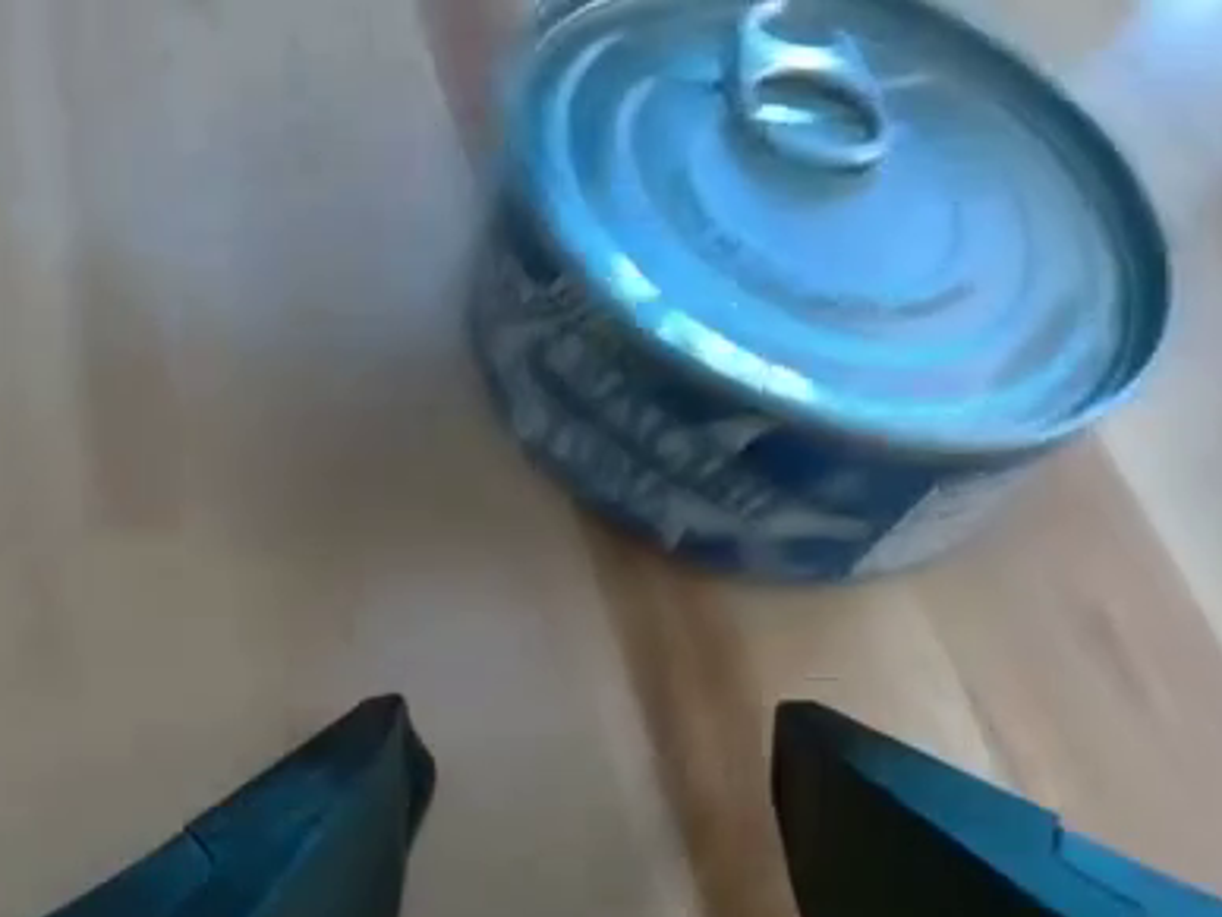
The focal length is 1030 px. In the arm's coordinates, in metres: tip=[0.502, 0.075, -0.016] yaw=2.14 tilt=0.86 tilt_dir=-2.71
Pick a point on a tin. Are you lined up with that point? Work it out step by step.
Tin: pixel (817, 285)
Where the gripper would land if it went straight down: (576, 785)
Offset right in the image ≈ 0.021 m
Offset up in the image ≈ 0.048 m
Image right, in the arm's axes = (cos(yaw), sin(yaw)) = (cos(2.14), sin(2.14)) = (-0.539, 0.842)
Image up, in the arm's axes = (-sin(yaw), cos(yaw)) = (-0.842, -0.539)
Move = offset right · image right + offset up · image up = 0.021 · (-0.539, 0.842) + 0.048 · (-0.842, -0.539) = (-0.052, -0.008) m
New position = tip + move = (0.502, 0.075) + (-0.052, -0.008) = (0.450, 0.067) m
Distance to move = √((-0.052)² + (-0.008)²) = 0.053 m
Lined up (within 0.02 m)? 0.053 ≥ 0.02, so no
